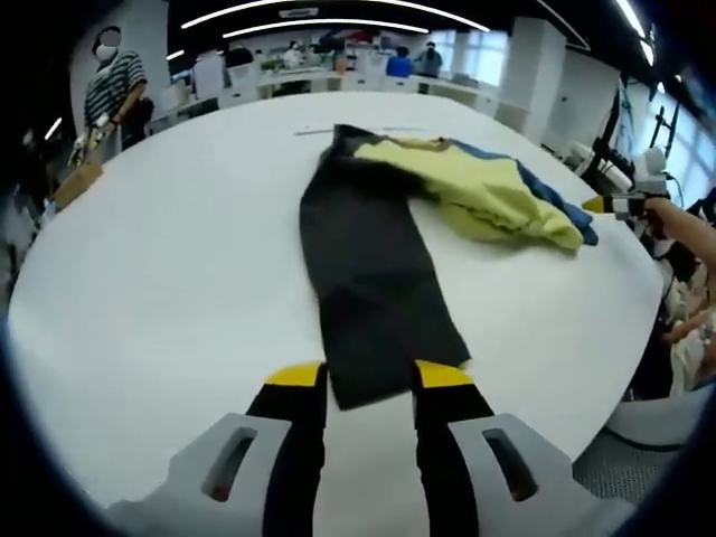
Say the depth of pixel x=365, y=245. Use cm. About 20 cm
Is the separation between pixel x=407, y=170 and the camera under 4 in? No
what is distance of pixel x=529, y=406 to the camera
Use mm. About 110 mm
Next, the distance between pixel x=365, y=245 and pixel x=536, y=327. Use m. About 0.16 m
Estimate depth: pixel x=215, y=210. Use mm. About 237 mm
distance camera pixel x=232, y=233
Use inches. About 8 in
